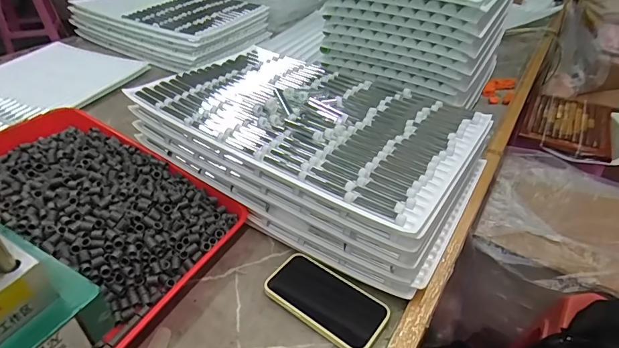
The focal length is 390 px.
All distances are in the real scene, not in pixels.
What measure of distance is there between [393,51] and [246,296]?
54.0 centimetres

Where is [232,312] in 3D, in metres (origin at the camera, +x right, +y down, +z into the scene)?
(-0.095, 0.171, 0.487)

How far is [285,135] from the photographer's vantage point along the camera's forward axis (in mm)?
560

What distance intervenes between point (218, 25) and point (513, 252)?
0.909 metres

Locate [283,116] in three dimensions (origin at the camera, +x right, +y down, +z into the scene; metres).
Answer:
(-0.038, -0.086, 0.586)

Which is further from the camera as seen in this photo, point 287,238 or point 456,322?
point 456,322

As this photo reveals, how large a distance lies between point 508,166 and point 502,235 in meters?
0.241

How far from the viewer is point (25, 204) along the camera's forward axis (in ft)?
1.688

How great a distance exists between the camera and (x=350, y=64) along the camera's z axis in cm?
84.1

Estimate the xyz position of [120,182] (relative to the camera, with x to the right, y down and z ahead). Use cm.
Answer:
(-26.9, 1.2, 56.2)

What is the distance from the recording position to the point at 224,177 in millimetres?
577

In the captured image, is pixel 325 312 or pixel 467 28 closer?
pixel 325 312

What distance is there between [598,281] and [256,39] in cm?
104.1

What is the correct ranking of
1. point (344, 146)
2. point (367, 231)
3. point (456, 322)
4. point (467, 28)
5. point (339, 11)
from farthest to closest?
1. point (456, 322)
2. point (339, 11)
3. point (467, 28)
4. point (344, 146)
5. point (367, 231)

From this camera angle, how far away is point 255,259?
1.821ft

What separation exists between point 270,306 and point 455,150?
330 millimetres

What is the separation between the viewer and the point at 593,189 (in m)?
1.010

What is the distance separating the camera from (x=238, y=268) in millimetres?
541

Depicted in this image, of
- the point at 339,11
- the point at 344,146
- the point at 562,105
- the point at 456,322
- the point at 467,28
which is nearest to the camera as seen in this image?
the point at 344,146

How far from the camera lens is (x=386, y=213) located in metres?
0.443

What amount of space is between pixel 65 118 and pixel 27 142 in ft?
0.237

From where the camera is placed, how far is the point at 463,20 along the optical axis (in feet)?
2.216

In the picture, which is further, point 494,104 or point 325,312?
point 494,104
